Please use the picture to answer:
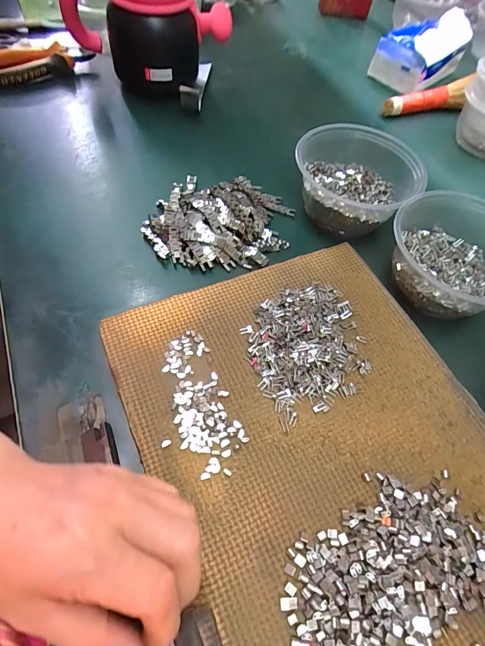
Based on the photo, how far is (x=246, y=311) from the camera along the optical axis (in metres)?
0.335

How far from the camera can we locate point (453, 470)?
28.2cm

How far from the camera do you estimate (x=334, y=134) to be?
40.2 centimetres

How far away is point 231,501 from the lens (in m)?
0.252

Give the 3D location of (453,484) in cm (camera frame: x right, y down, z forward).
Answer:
(15.7, 12.0, 27.4)

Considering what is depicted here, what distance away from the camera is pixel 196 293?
0.341 metres

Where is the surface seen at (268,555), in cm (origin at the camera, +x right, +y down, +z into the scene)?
(1.7, 15.0, 23.8)

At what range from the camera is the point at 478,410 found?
0.307 meters

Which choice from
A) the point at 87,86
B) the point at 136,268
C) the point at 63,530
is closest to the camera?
the point at 63,530

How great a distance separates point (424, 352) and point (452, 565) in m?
0.162

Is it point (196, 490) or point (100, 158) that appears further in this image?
point (100, 158)

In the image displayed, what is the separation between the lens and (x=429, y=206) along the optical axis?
1.192 ft

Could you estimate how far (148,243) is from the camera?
14.77 inches

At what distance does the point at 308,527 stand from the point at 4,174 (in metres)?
0.473

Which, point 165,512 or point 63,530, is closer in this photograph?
point 63,530

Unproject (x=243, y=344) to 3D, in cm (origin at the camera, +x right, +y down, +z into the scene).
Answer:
(0.1, 1.8, 31.8)

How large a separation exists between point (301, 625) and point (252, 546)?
0.163 ft

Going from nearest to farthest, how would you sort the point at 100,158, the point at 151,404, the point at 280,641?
the point at 280,641, the point at 151,404, the point at 100,158

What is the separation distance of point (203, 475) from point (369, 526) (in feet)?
0.381

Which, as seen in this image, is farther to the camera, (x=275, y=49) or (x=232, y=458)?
(x=275, y=49)

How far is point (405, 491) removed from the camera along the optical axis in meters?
0.260

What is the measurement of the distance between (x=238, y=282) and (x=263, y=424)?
0.451 feet

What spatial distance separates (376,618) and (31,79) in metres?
0.697
